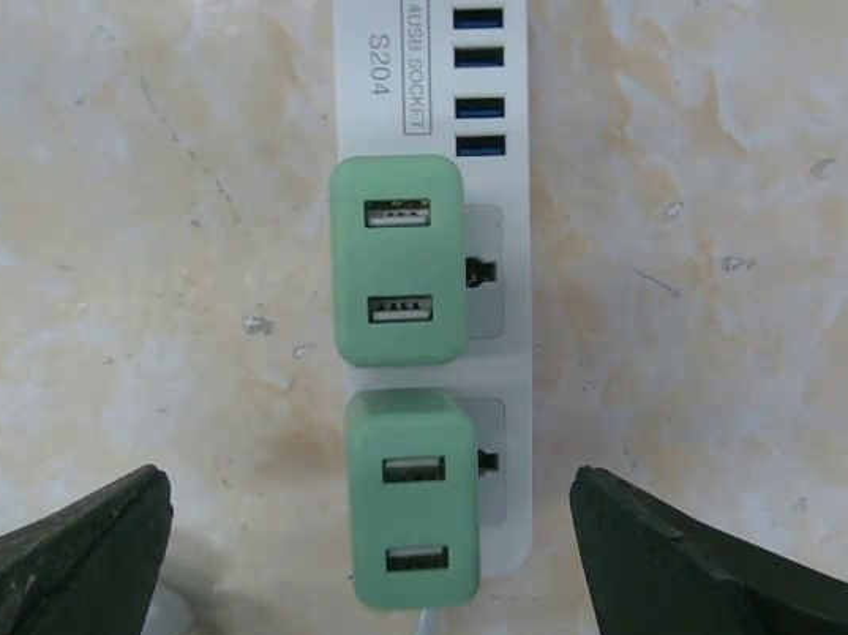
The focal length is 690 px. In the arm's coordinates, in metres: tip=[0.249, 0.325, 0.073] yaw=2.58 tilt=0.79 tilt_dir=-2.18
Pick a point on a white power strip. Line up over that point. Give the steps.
White power strip: pixel (433, 54)
Going straight down, the gripper lands at: (375, 477)
Offset right in the picture ≈ 0.015 m
Offset up in the picture ≈ 0.100 m
Picture right, in the arm's axes = (cos(yaw), sin(yaw)) = (cos(2.58), sin(2.58)) = (-0.846, 0.533)
Picture up, in the arm's axes = (-sin(yaw), cos(yaw)) = (-0.533, -0.846)
Move = offset right × picture right + offset up × picture up = 0.015 × (-0.846, 0.533) + 0.100 × (-0.533, -0.846) = (-0.066, -0.077) m
New position = tip + move = (0.249, 0.325) + (-0.066, -0.077) = (0.183, 0.248) m
Distance to move = √((-0.066)² + (-0.077)²) = 0.101 m
Lined up before moving (within 0.02 m)? 0.101 ≥ 0.02, so no
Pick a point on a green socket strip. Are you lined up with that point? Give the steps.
Green socket strip: pixel (409, 427)
Going straight down, the gripper lands at: (375, 477)
Offset right in the picture ≈ 0.006 m
Offset up in the picture ≈ 0.013 m
Picture right, in the arm's axes = (cos(yaw), sin(yaw)) = (cos(2.58), sin(2.58)) = (-0.846, 0.533)
Picture up, in the arm's axes = (-sin(yaw), cos(yaw)) = (-0.533, -0.846)
Move = offset right × picture right + offset up × picture up = 0.006 × (-0.846, 0.533) + 0.013 × (-0.533, -0.846) = (-0.012, -0.008) m
New position = tip + move = (0.249, 0.325) + (-0.012, -0.008) = (0.237, 0.317) m
Distance to move = √((-0.012)² + (-0.008)²) = 0.014 m
Lined up (within 0.02 m)? 0.014 < 0.02, so yes
